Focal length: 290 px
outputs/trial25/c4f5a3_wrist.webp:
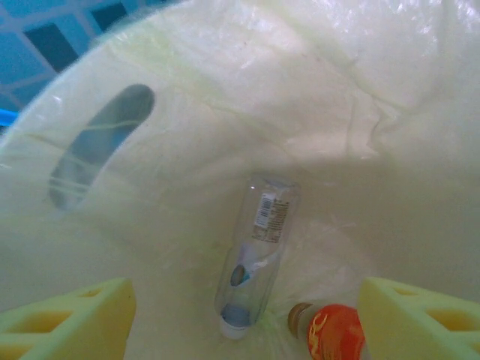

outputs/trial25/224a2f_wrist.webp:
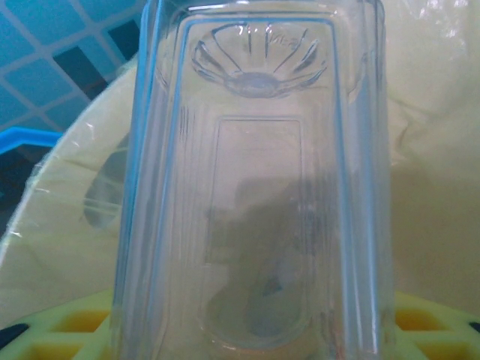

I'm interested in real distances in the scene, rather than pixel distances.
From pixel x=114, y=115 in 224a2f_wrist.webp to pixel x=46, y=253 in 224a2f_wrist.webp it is 8.2 cm.
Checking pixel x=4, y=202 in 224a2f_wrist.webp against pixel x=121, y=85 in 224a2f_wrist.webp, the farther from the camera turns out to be pixel x=4, y=202 in 224a2f_wrist.webp.
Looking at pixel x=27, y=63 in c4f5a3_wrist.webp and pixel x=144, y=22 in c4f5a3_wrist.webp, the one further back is pixel x=27, y=63 in c4f5a3_wrist.webp.
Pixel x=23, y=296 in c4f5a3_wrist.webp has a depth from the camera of 13.4 cm.
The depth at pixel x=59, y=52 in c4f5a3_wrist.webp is 19.0 cm.
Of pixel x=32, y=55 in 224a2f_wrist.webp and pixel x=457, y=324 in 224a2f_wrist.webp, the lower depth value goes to pixel x=457, y=324 in 224a2f_wrist.webp.
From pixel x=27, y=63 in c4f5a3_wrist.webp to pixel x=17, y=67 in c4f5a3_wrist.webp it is 0.7 cm.
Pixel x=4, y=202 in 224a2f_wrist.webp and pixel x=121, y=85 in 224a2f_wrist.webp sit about 20.8 cm from each other.
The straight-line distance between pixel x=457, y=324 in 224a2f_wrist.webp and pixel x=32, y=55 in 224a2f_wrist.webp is 25.8 cm.
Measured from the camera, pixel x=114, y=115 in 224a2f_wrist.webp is 17.0 cm away.
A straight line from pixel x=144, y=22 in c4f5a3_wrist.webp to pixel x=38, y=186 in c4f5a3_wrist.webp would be 9.8 cm long.
